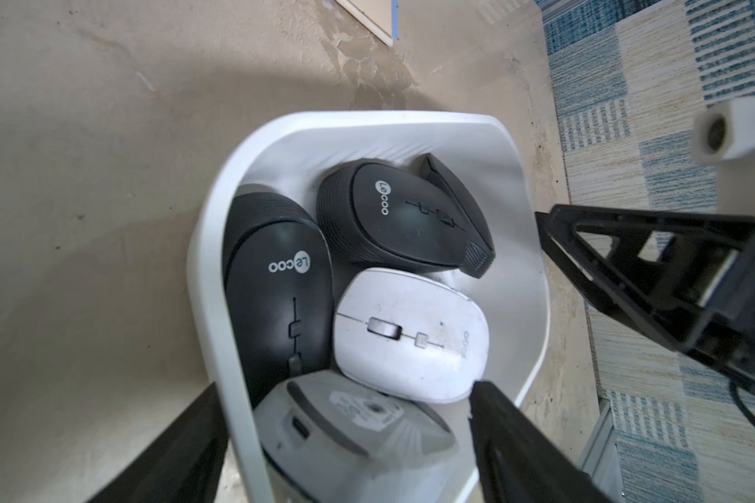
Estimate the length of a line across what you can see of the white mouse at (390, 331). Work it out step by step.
Actual size: about 7.2 cm
Edges: (334, 317), (487, 356)
Apparent size = sqrt((487 - 334)^2 + (356 - 317)^2) = 158 px
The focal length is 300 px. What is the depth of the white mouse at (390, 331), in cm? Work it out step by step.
Distance from the camera = focal length * actual size / apparent size = 300 * 7.2 / 158 = 13.7 cm
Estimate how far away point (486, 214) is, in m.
0.228
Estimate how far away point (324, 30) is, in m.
0.200
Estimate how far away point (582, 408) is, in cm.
45.9
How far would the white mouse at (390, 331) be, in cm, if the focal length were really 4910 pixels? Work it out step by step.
Distance from the camera = focal length * actual size / apparent size = 4910 * 7.2 / 158 = 223.7 cm
